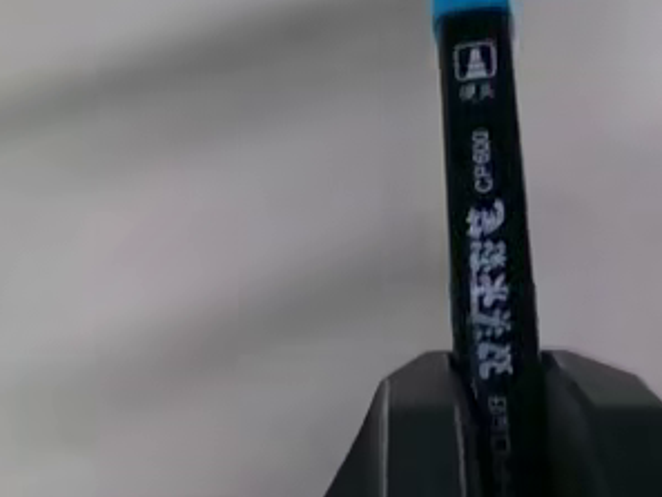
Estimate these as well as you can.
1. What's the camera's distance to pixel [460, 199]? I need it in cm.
around 9.7 centimeters
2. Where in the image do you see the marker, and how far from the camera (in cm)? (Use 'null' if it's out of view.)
[475, 241], 9.4 centimeters
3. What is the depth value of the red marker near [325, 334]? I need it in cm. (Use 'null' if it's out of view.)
null
